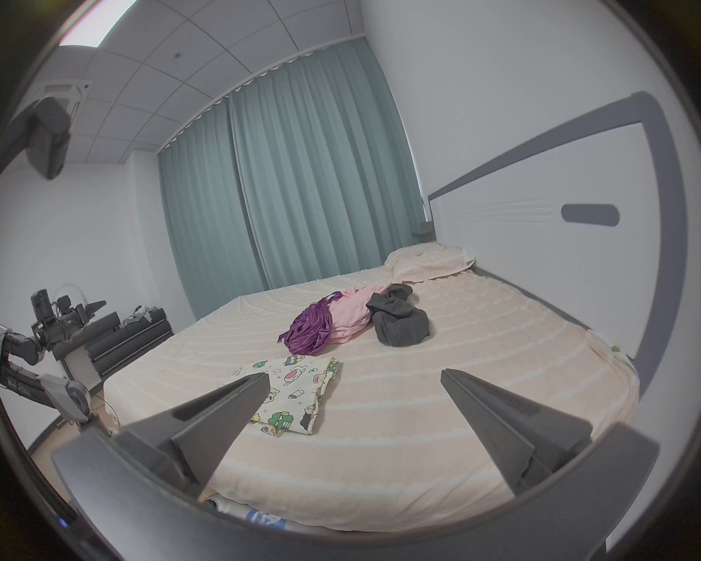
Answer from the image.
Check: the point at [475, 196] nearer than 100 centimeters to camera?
yes

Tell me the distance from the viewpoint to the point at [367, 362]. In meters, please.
0.454 meters

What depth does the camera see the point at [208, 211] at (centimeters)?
187.5 centimeters

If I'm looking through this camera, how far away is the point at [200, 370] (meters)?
0.549 meters

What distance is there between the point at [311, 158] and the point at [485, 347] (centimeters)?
193.8 centimeters

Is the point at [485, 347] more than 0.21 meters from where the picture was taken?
yes

